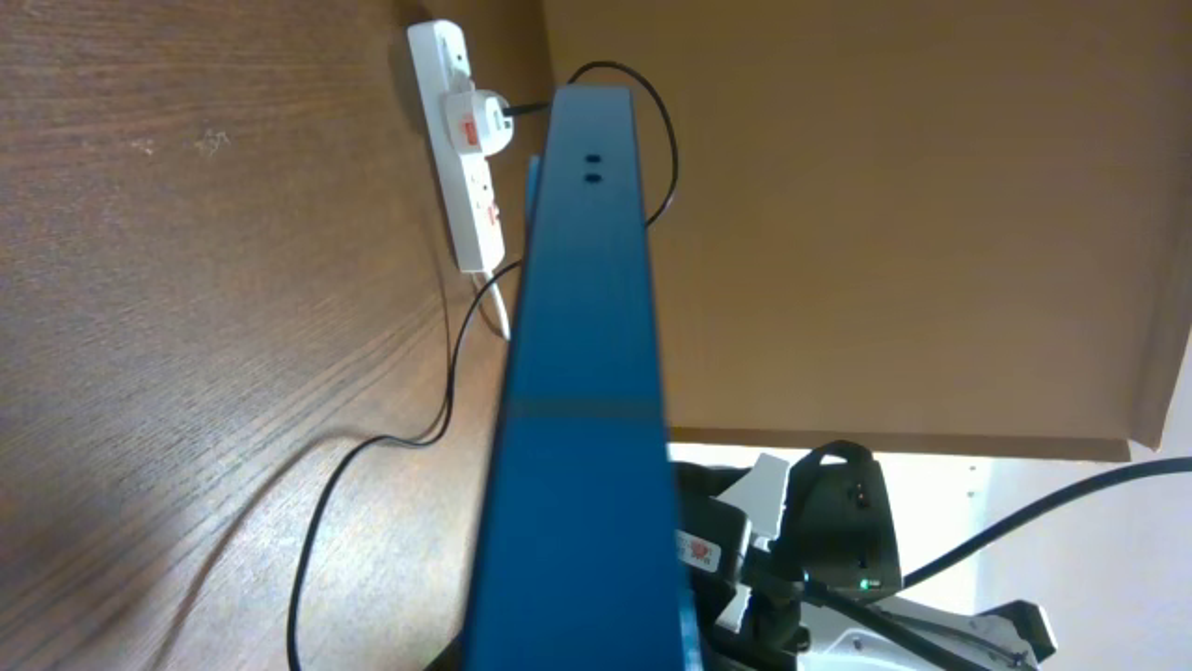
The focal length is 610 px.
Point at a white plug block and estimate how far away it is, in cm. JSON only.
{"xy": [436, 36], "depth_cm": 47.9}
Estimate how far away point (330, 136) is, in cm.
38.0
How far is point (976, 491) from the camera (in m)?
1.978
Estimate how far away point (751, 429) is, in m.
0.959
